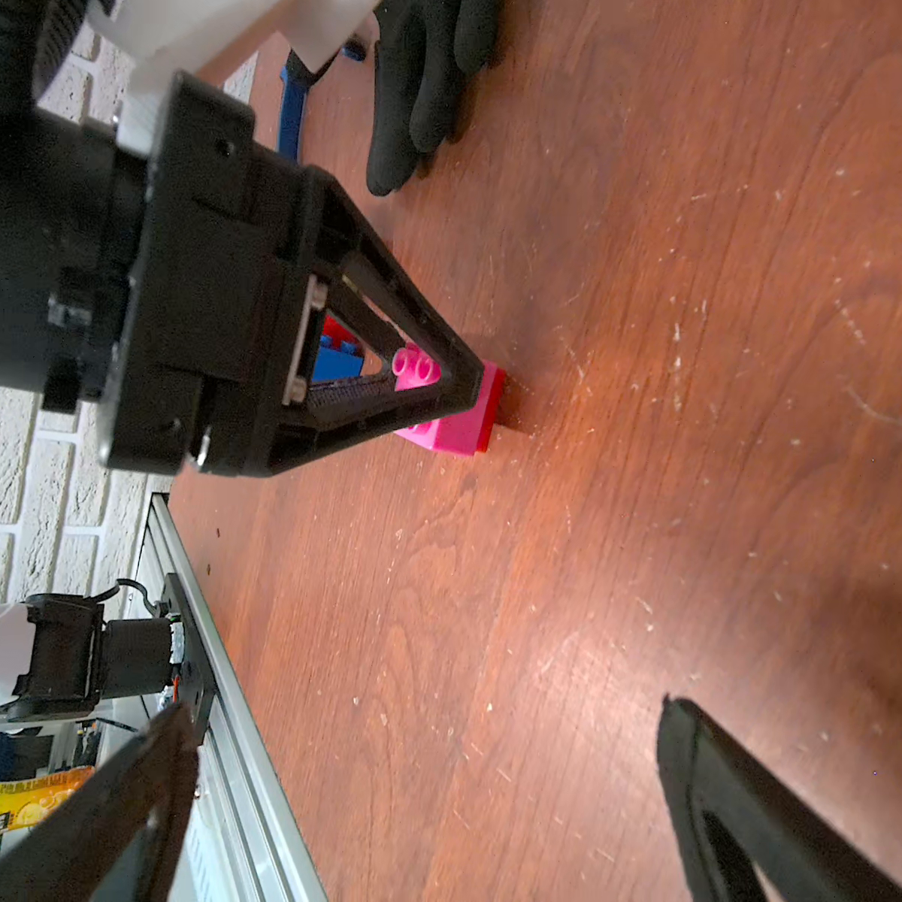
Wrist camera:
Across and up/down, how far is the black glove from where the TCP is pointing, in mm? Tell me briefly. Go 1 millimeter right and 140 millimeters up.
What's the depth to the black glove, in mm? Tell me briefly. The camera is 233 millimeters from the black glove.
